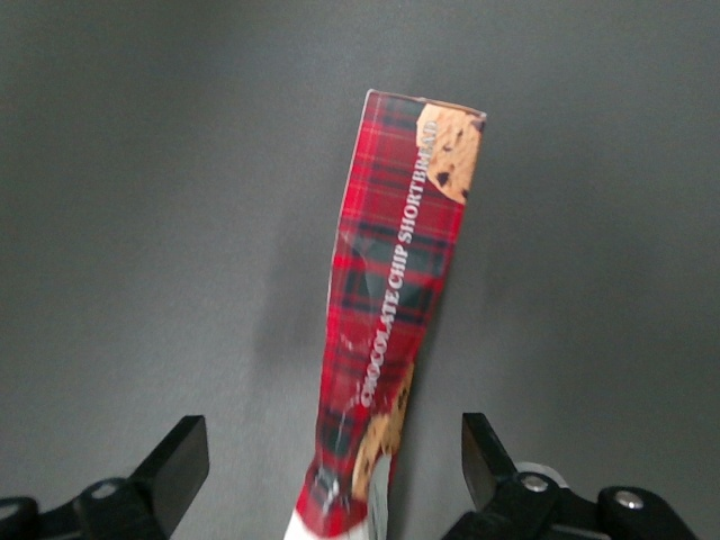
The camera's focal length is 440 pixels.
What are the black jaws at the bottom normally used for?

They are used for gripping and picking up objects.

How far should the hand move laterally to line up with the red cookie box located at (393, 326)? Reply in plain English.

Roughly 0.021 metres right.

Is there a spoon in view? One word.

No

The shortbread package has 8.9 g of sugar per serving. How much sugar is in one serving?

One serving has 8.9 g of sugar.

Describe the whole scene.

A red tartan package of chocolate chip shortbread lies on a plain grey surface. It looks crumpled and has pictures of cookies on it. Two black gripper jaws reach in from the bottom corners.

